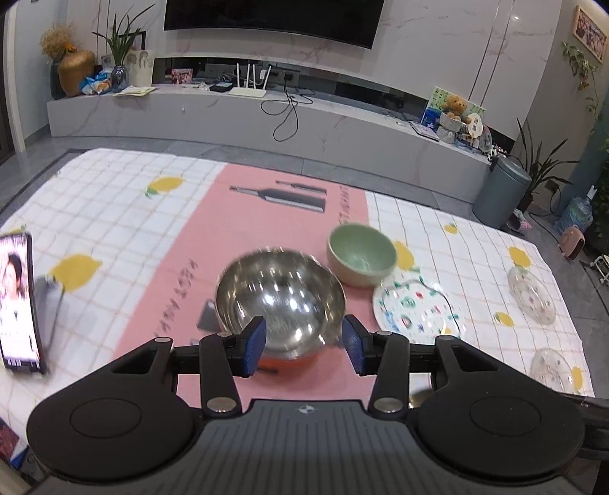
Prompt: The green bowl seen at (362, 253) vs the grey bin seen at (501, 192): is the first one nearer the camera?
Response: Yes

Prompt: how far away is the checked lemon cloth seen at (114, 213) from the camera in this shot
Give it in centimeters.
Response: 40.2 centimeters

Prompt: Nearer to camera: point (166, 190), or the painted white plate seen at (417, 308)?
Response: The painted white plate seen at (417, 308)

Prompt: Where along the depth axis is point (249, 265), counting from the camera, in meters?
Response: 0.295 meters

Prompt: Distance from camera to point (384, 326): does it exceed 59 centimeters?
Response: No

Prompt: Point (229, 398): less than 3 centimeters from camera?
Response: No

